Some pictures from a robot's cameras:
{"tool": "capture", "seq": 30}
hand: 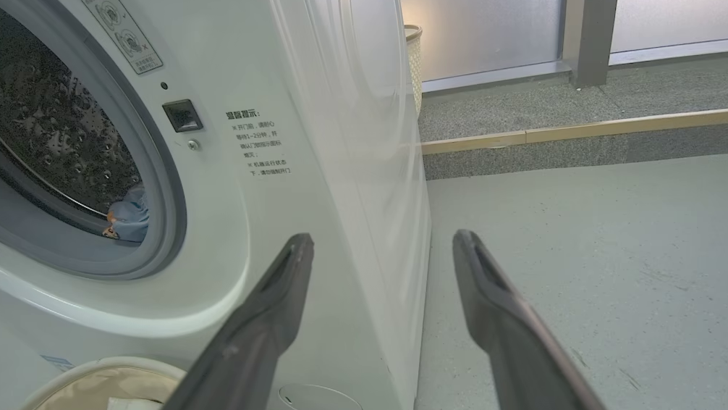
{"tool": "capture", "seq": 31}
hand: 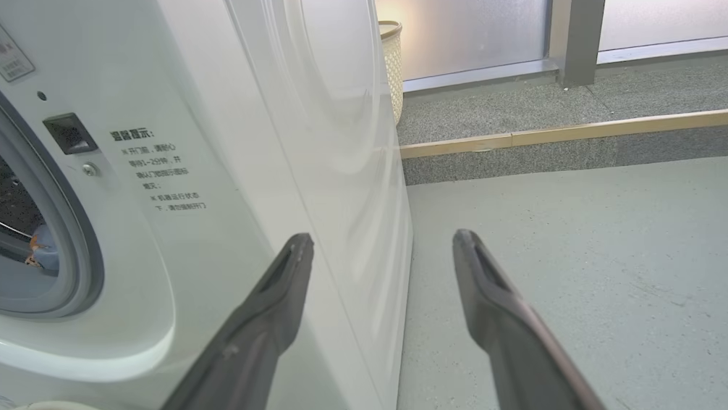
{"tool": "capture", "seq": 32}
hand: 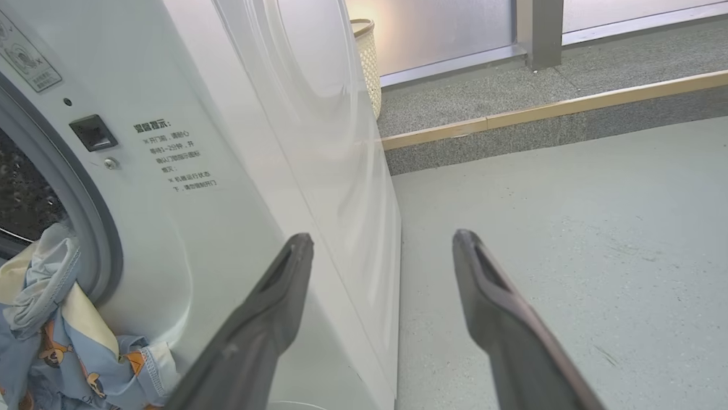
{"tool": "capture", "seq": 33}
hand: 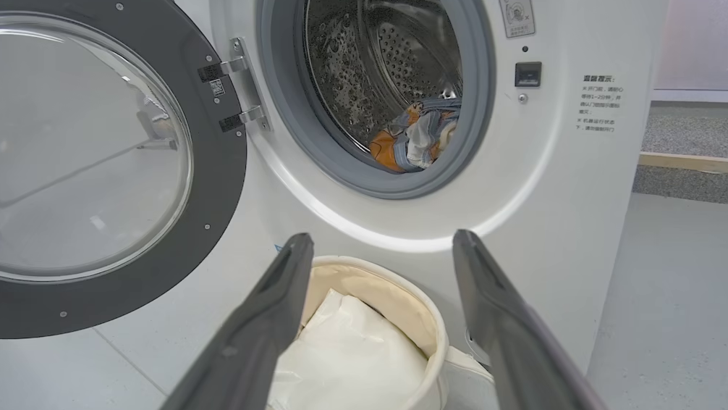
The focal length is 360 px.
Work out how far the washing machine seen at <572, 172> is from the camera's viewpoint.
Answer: about 0.329 m
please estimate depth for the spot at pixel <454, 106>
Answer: about 0.527 m
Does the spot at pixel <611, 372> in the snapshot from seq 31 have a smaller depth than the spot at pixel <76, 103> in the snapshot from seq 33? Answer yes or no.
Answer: no
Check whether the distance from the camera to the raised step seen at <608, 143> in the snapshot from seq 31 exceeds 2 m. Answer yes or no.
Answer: no
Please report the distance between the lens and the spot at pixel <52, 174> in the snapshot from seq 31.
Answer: about 0.226 m
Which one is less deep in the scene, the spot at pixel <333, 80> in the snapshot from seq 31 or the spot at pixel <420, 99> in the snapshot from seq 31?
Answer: the spot at pixel <333, 80> in the snapshot from seq 31
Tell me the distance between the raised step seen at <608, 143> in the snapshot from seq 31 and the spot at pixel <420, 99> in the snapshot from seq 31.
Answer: about 0.540 m
